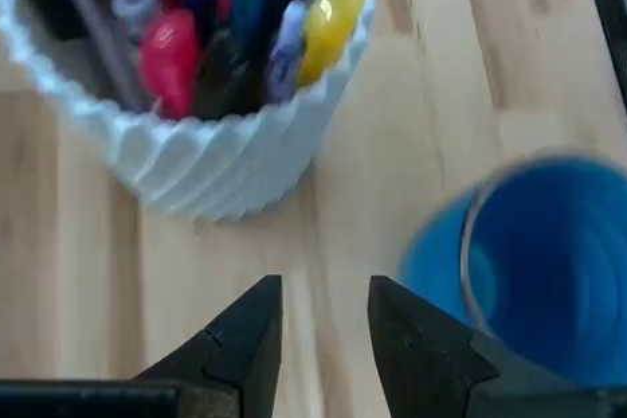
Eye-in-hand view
Relative to the pen cup seen at (206, 170), the gripper is on the right.
Measured against the pen cup seen at (206, 170), the blue mug seen at (549, 261) falls to the right in the image.
the on-screen vertical direction for getting the pen cup seen at (206, 170) to the blue mug seen at (549, 261) is down
